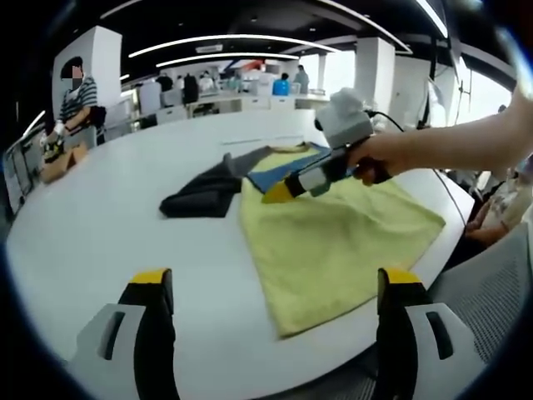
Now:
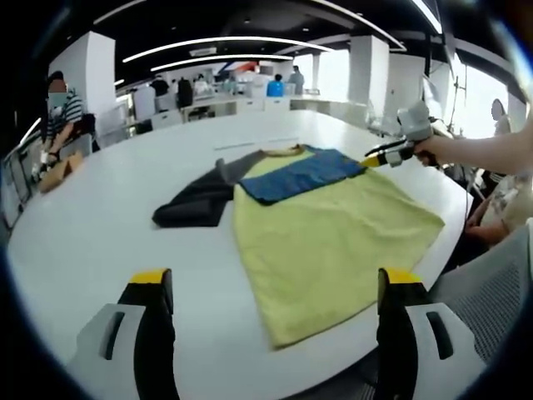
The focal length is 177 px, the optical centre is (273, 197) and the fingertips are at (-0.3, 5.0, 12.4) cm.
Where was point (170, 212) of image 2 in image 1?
[177, 202]
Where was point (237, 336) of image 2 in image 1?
[244, 325]
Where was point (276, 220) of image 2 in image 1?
[283, 213]
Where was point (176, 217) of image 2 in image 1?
[183, 208]
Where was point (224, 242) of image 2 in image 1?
[231, 233]
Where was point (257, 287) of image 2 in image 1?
[264, 277]
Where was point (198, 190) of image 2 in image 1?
[206, 182]
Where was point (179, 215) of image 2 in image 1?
[186, 205]
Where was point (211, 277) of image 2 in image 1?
[218, 267]
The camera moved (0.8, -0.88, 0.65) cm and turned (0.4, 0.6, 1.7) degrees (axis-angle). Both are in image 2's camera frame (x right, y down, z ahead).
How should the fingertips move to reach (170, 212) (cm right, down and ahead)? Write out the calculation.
Match in image 1: (177, 202)
Lens distortion: too large to triangulate
Depth by eye ≈ 24.9 cm
Right of the camera ≈ -16.7 cm
Down from the camera ≈ 2.5 cm
From the fingertips = (right, down, depth) - fingertips = (-16.7, 2.5, 24.9) - (-0.3, 5.0, 12.4) = (-16.4, -2.5, 12.5) cm
Between the fingers? no
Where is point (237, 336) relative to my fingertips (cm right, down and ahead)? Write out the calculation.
Match in image 1: (244, 325)
Lens distortion: too large to triangulate
Depth by eye ≈ 12.9 cm
Right of the camera ≈ -3.5 cm
Down from the camera ≈ 13.4 cm
From the fingertips = (right, down, depth) - fingertips = (-3.5, 13.4, 12.9) - (-0.3, 5.0, 12.4) = (-3.2, 8.4, 0.5) cm
Between the fingers? no
